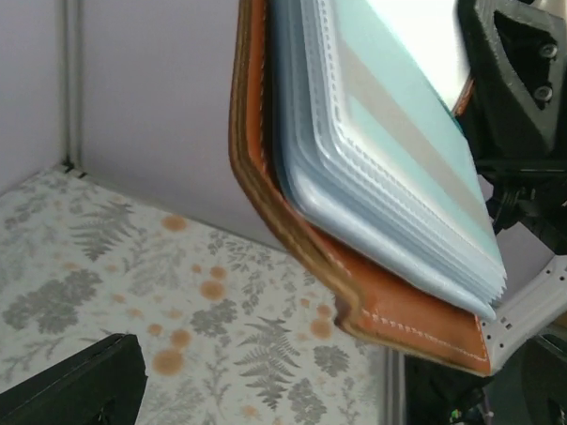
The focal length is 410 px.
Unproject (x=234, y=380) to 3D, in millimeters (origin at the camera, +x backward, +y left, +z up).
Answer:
(-587, 69, -239)

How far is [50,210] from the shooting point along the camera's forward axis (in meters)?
0.743

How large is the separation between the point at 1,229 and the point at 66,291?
0.542 feet

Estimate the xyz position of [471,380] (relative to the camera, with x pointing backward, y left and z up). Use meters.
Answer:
(-0.525, -0.255, -0.228)

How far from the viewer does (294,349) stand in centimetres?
65.1

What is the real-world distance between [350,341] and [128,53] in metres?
0.638

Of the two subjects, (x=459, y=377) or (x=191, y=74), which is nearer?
(x=459, y=377)

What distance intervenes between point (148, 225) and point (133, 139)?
0.184 metres

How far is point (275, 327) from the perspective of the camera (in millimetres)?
676

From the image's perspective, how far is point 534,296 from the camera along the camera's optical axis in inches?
18.42

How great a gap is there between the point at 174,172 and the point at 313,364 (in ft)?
1.545

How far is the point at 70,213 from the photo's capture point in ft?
2.463

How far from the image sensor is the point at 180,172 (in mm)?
851

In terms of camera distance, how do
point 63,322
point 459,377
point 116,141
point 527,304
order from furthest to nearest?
point 116,141
point 63,322
point 459,377
point 527,304

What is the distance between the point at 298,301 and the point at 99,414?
2.159 feet

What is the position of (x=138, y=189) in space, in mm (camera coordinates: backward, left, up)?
(-889, 302, 49)

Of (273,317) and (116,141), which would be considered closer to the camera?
(273,317)

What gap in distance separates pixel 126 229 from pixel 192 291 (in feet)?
0.583

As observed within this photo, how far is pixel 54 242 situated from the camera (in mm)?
694

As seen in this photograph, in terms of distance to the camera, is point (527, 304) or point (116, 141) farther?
point (116, 141)

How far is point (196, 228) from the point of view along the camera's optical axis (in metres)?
0.809

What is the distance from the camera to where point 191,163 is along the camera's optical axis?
835 millimetres

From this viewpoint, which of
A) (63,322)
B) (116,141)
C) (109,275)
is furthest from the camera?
(116,141)
